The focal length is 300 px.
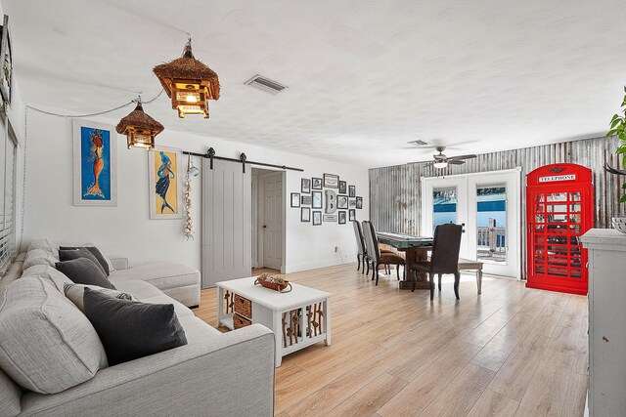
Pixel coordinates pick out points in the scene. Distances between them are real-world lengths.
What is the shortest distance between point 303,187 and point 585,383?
4937mm

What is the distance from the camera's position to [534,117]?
363 cm

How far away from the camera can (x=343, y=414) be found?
178cm

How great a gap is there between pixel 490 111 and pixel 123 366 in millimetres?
3987

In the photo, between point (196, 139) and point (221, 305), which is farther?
point (196, 139)

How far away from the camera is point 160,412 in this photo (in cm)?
110

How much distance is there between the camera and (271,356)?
143 cm

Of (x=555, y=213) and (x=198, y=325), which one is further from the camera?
(x=555, y=213)

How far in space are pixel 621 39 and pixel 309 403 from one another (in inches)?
125

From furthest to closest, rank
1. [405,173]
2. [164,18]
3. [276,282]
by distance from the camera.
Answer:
[405,173] > [276,282] > [164,18]

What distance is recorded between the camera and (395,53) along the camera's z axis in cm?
224

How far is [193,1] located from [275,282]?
2.19m

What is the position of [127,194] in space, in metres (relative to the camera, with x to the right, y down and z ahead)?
(-2.49, -0.18, 4.00)

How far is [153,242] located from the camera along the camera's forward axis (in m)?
4.19

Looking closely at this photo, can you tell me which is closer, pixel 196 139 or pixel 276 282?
pixel 276 282

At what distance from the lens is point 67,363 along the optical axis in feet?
3.18

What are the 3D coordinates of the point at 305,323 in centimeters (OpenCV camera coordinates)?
(-6, 99, 256)

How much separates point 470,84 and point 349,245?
16.3ft

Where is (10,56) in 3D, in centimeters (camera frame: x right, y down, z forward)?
(-205, -104, 202)

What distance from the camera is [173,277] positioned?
344 centimetres

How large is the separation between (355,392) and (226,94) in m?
2.87

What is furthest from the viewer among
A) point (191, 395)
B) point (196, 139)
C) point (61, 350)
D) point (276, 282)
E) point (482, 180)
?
point (482, 180)

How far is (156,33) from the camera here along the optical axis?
200 centimetres
